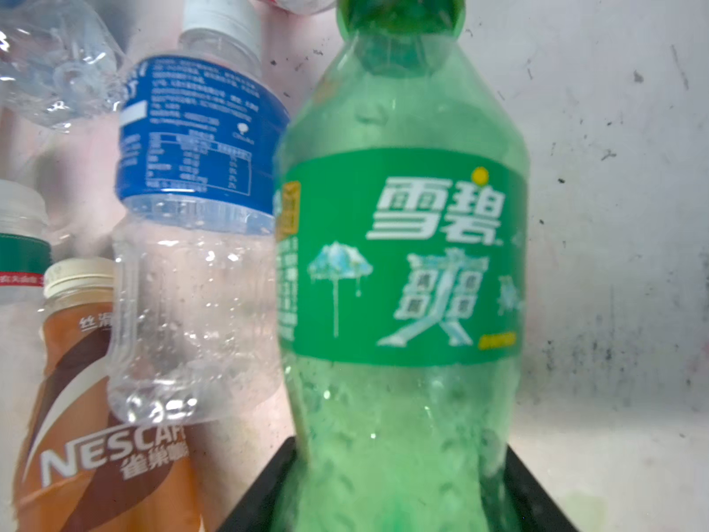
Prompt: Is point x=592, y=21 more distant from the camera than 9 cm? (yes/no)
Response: yes

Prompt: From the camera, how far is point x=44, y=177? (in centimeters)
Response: 23.0 cm

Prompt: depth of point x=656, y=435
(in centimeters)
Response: 10.4 cm

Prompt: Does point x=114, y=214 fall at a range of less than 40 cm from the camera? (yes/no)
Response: yes

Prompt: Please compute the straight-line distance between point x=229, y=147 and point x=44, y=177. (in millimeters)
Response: 200 mm

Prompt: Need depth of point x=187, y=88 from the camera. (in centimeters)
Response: 11.2 cm

